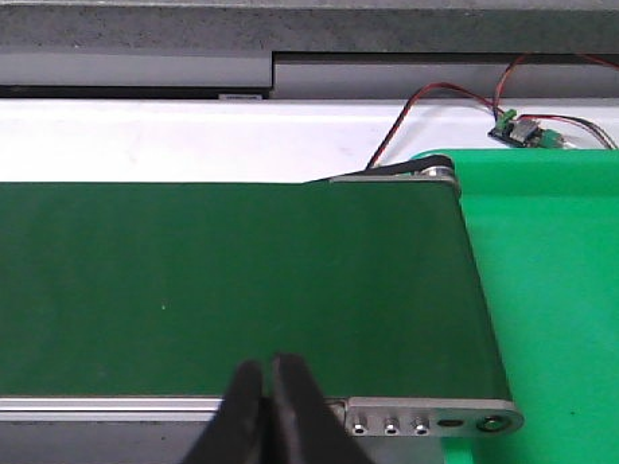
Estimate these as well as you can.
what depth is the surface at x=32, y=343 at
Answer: approximately 12.6 inches
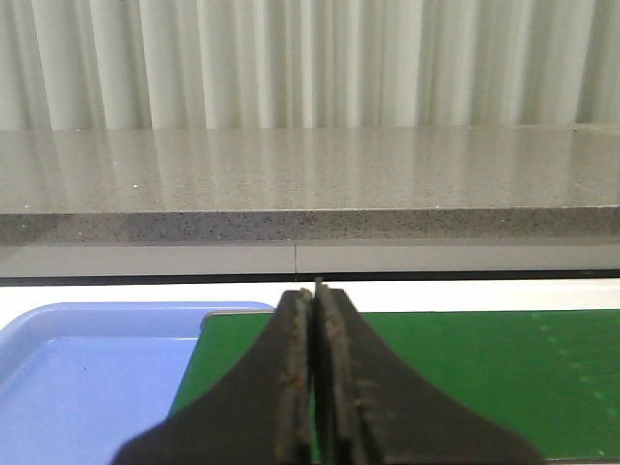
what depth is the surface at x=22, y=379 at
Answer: approximately 16.9 inches
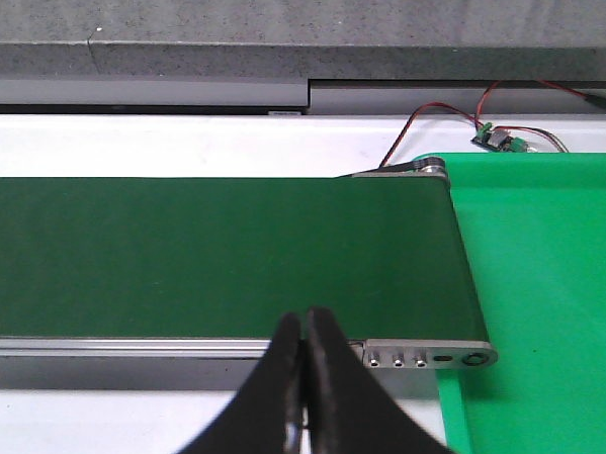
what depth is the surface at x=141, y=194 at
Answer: approximately 15.5 inches
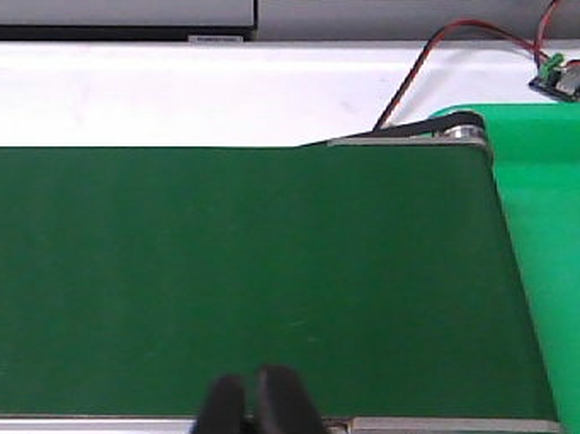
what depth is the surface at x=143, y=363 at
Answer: approximately 12.7 inches
